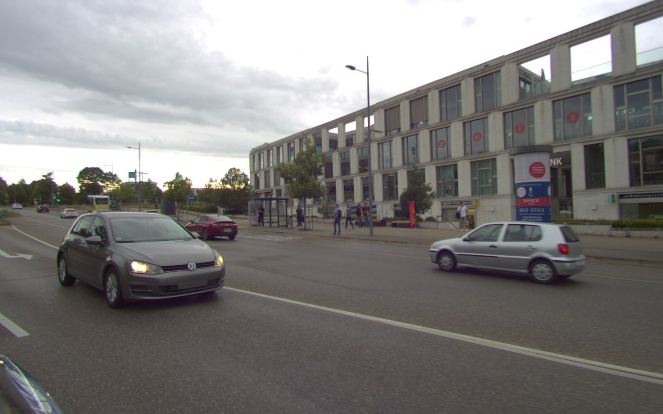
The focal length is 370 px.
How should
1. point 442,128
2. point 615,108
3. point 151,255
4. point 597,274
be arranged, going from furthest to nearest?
point 442,128 > point 615,108 > point 597,274 > point 151,255

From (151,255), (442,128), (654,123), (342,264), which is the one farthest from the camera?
(442,128)

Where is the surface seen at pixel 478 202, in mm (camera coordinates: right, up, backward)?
(14095, 428, -36067)

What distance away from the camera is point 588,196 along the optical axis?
28.6 meters

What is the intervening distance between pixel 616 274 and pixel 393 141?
38939mm

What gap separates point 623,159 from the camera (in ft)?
88.2

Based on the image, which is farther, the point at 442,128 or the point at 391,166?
the point at 391,166

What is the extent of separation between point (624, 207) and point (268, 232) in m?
25.6

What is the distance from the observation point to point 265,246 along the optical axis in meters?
19.4

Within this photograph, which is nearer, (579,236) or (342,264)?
(579,236)

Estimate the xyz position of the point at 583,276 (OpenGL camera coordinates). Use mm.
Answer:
(5281, -1423, -7962)

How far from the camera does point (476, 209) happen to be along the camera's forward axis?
3633 centimetres

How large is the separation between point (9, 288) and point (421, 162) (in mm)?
38818

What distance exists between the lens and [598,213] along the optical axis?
28.1 m

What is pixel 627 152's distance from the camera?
26.8 m

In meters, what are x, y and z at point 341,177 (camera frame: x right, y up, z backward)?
(1.45, 4.06, -53.77)

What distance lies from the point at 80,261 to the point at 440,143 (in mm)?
38064

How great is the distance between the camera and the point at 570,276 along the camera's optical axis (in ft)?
26.8

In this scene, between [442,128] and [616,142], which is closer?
[616,142]

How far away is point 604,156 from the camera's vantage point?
2783 cm

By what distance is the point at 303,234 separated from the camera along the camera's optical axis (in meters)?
25.3

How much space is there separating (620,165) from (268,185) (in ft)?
189

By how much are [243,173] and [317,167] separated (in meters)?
30.4
